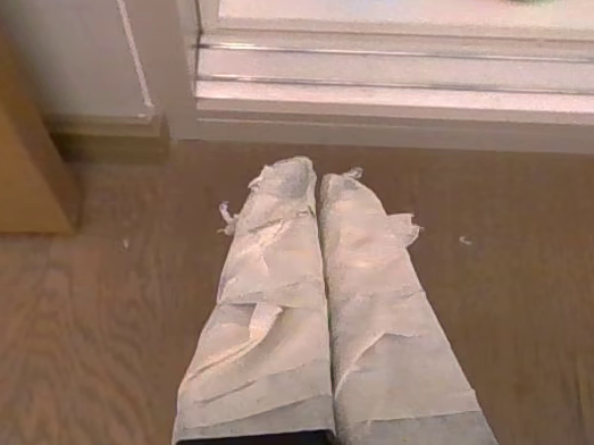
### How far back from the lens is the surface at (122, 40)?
Estimated at 670 mm.

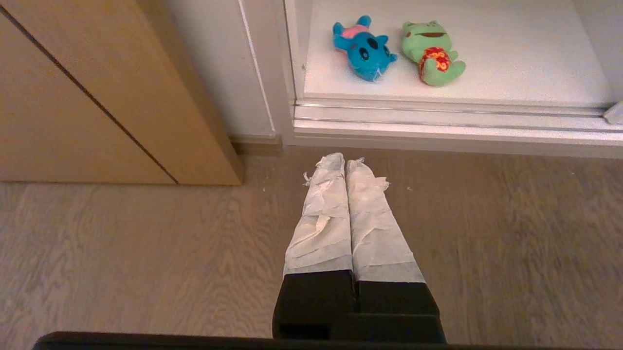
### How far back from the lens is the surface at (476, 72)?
Estimated at 839 mm.

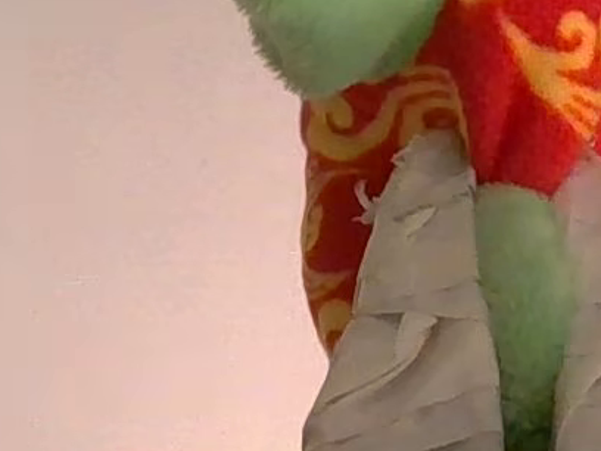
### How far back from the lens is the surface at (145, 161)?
Estimated at 364 mm.

